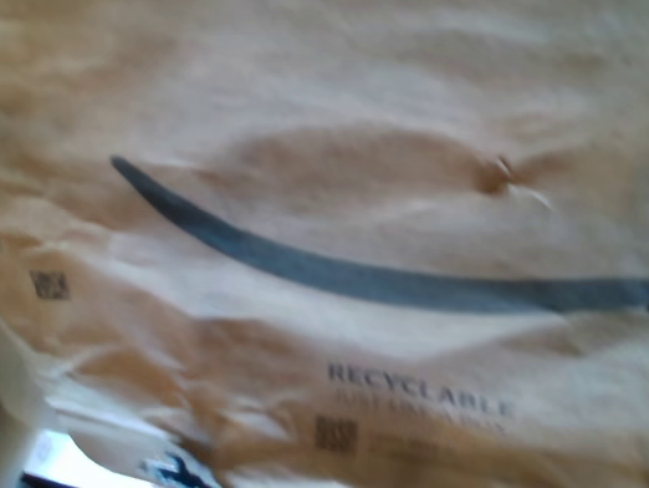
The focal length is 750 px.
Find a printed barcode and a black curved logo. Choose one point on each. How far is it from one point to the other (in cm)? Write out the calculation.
Printed barcode: pixel (336, 435), depth: about 41.2 cm
Black curved logo: pixel (351, 279), depth: about 32.7 cm
Offset in the image plane: about 9.4 cm
Depth offset = 41.2 - 32.7 = 8.5 cm
Distance = sqrt(offset in the image plane^2 + depth offset^2) = sqrt(9.4^2 + 8.5^2) = 12.7 cm
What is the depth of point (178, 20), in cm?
25.7
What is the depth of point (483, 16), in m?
0.232
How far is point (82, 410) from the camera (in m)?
0.450
